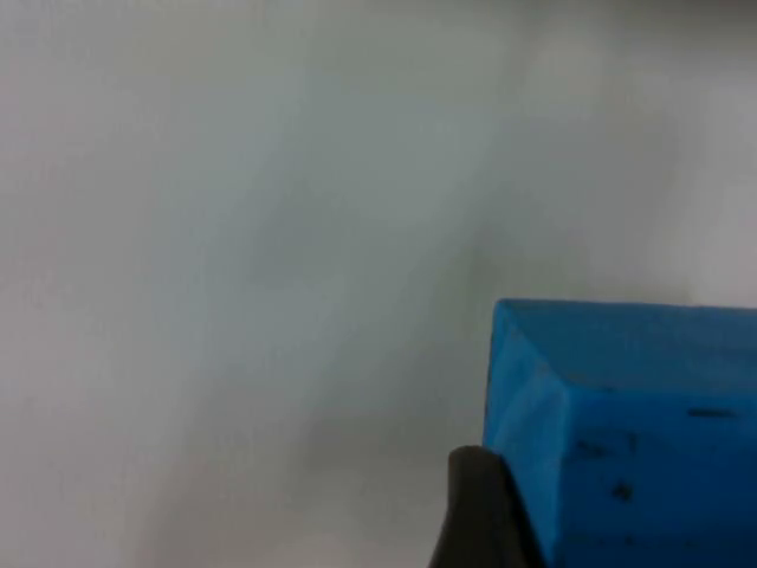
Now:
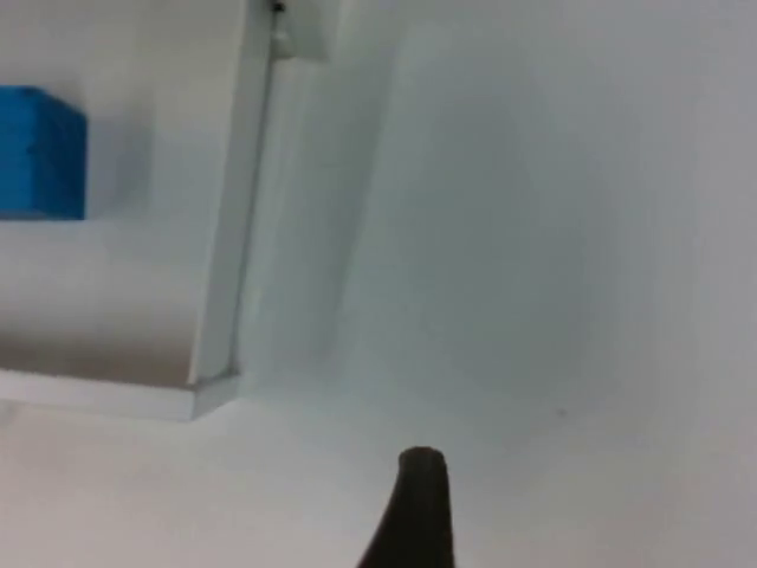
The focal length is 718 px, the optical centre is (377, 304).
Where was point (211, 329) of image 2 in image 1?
out of view
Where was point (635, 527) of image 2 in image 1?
out of view
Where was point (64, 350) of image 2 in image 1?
out of view
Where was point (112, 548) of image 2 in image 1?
out of view
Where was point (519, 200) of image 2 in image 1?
out of view
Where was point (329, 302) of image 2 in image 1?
out of view
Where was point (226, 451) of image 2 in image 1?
out of view
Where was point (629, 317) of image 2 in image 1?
out of view
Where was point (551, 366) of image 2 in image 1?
out of view
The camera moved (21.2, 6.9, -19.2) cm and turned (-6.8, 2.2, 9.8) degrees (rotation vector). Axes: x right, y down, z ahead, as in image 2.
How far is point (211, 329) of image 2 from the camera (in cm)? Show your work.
In image 1: out of view, so can't triangulate
Depth by eye ~ 30.9 cm
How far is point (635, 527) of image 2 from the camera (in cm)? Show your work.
In image 1: out of view, so can't triangulate
Depth by eye ~ 33.1 cm
